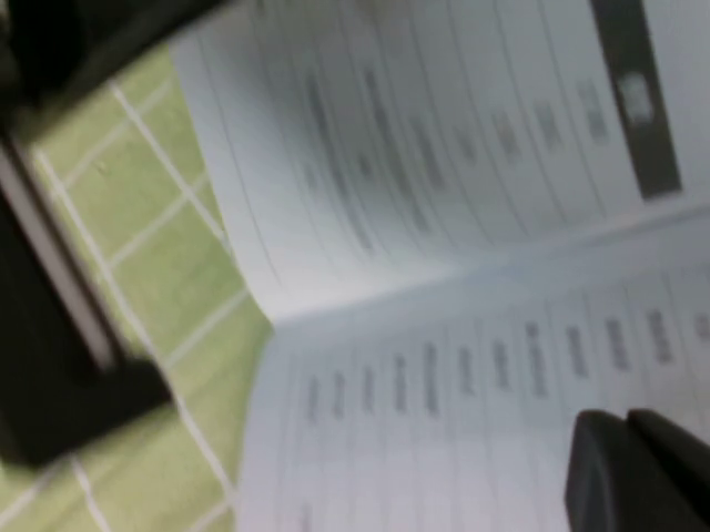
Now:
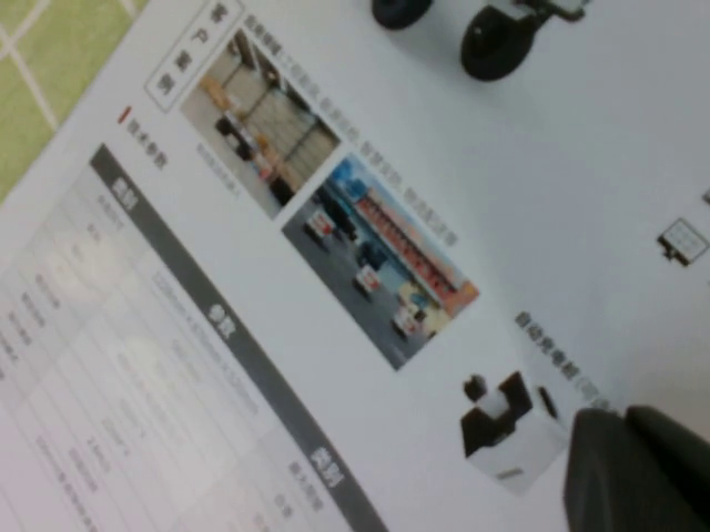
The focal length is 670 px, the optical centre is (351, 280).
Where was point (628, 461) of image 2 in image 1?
on the gripper
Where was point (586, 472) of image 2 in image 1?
on the gripper
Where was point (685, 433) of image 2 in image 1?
on the gripper
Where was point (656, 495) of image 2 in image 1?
on the gripper
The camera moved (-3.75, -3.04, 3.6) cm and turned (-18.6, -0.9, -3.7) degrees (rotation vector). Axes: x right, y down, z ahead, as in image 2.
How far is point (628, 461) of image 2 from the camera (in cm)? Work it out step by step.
Same point in image 1: it moves with the camera, so can't triangulate
Depth ≈ 9.5 cm
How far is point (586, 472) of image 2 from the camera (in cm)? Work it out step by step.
Same point in image 1: it moves with the camera, so can't triangulate
Depth ≈ 10.6 cm
